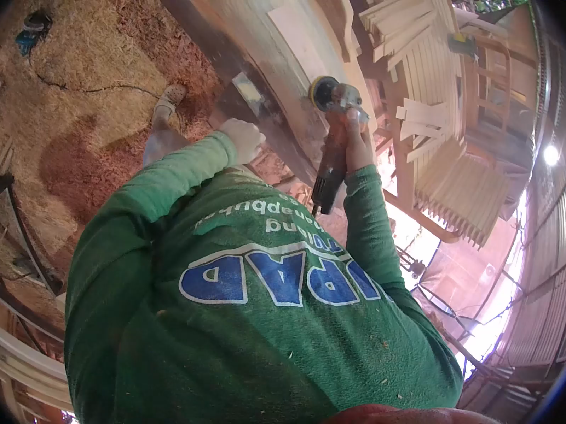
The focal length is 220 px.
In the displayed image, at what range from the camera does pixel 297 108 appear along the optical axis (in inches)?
18.17

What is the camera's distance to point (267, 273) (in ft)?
0.603

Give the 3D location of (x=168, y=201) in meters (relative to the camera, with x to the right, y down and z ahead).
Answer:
(-0.156, -0.014, 0.269)

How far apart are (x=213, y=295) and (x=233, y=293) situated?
1.6 centimetres

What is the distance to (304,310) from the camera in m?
0.164

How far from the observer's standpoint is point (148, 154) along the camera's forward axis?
1.786 ft

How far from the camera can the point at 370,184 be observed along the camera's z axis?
0.356 metres

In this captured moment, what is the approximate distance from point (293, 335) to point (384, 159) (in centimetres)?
345.0

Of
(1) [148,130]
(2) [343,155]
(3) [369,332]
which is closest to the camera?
(3) [369,332]

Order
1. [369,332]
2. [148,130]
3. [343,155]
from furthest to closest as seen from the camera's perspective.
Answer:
1. [148,130]
2. [343,155]
3. [369,332]

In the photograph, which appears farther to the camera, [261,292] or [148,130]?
[148,130]

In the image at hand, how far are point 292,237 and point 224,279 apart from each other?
0.092m

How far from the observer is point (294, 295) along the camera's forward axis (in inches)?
6.87

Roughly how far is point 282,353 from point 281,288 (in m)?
0.057

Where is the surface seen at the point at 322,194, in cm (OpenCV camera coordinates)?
(8.0, -3.5, 43.1)

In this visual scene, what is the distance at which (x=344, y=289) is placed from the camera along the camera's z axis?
0.198 metres

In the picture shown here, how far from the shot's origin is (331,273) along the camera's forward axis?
213mm

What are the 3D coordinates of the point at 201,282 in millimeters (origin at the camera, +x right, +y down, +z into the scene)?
(-63, 56, 156)

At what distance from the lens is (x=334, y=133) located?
38.2 centimetres

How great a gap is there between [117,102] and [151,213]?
89.1cm

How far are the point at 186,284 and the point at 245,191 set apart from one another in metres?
0.167

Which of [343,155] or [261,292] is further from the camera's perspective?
[343,155]
